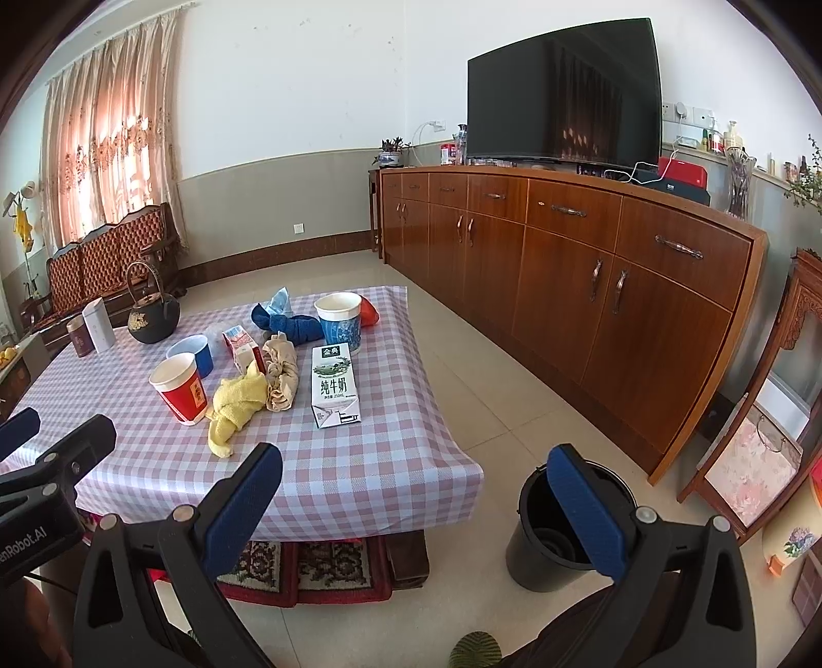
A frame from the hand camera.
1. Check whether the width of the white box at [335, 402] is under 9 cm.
Yep.
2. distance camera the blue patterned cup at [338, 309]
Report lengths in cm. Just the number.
47.8
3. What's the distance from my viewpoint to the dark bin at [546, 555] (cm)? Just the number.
39.3
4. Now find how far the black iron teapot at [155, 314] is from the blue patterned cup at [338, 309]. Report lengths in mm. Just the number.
458
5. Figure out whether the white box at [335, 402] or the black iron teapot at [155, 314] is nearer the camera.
white box
